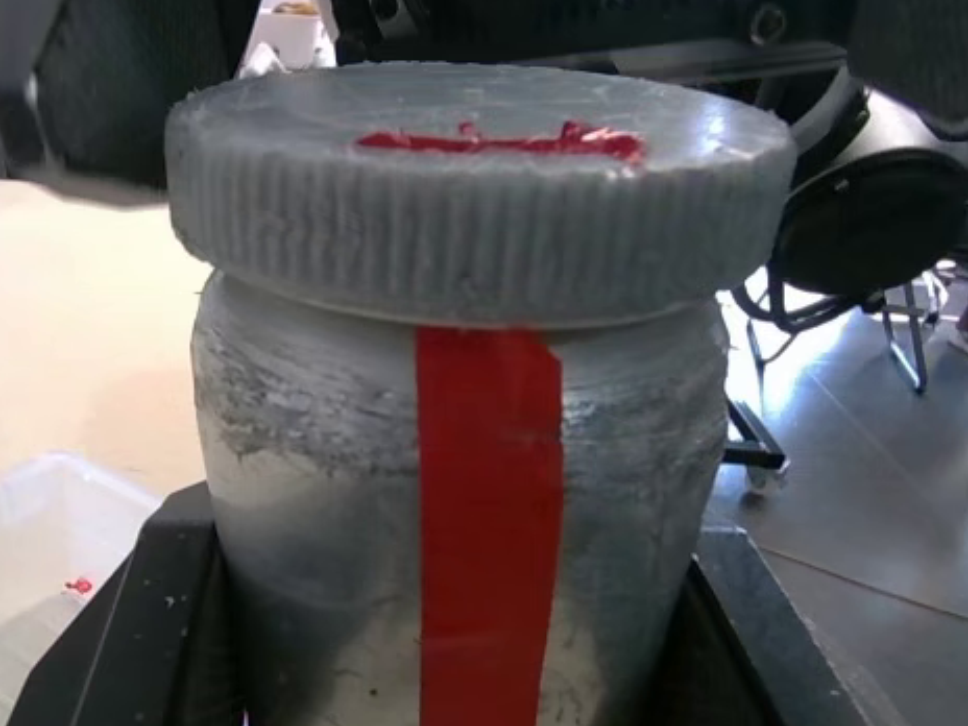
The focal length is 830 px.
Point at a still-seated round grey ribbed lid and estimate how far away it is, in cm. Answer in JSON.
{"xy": [305, 188], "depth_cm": 5.4}
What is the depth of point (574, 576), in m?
0.061
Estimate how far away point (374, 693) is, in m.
0.068
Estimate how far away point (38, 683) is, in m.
0.064
